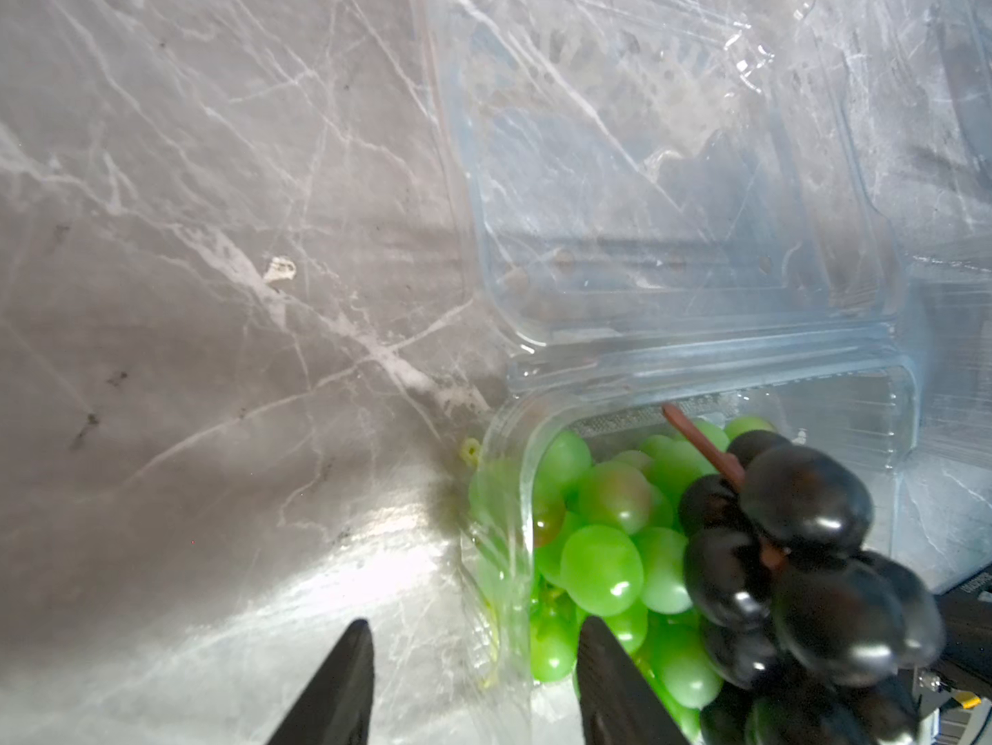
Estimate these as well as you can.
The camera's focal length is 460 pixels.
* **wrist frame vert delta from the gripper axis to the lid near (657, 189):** Up: 70 millimetres
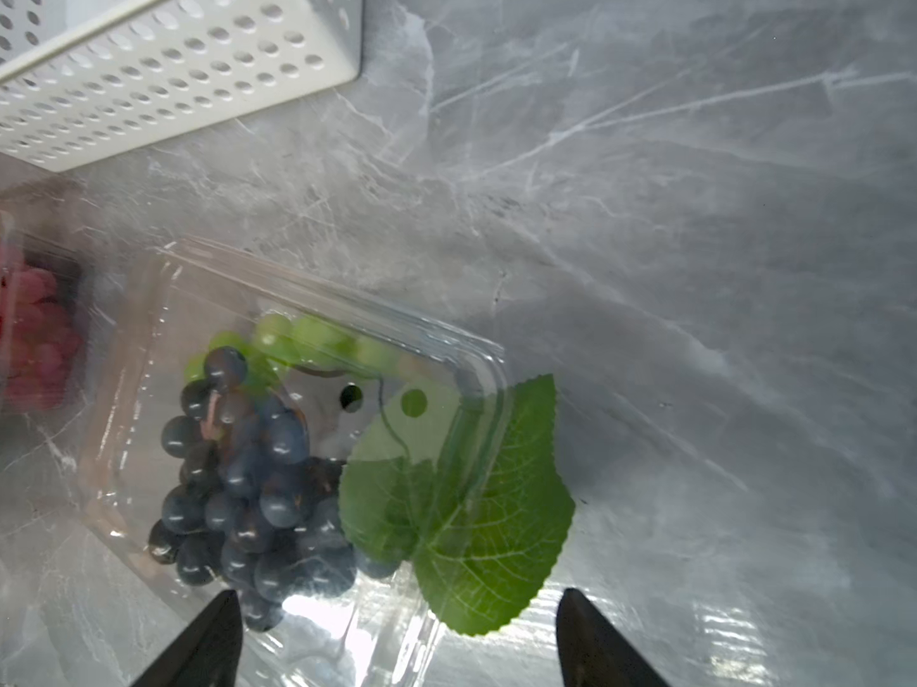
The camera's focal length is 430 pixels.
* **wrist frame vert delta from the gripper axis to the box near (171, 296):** Up: 4 millimetres
